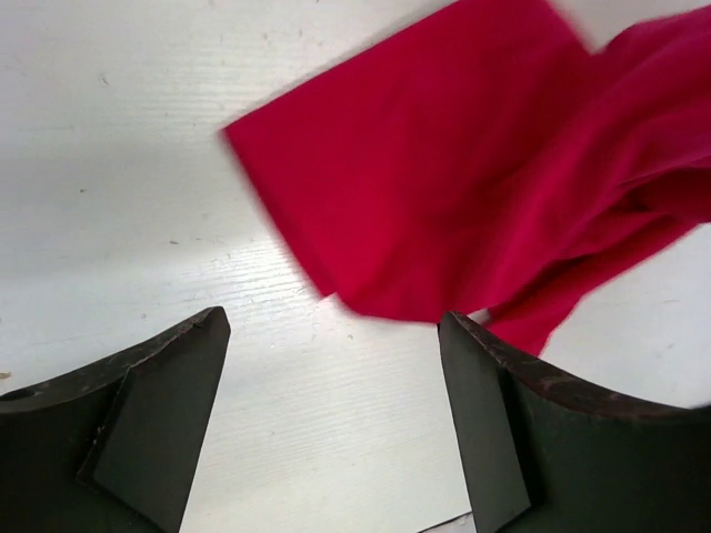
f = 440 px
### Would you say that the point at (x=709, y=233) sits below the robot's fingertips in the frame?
Nope.

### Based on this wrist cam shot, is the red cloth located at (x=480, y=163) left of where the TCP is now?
Nope.

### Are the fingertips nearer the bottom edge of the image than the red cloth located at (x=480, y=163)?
Yep.

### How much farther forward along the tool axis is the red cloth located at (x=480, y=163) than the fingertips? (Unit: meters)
0.147

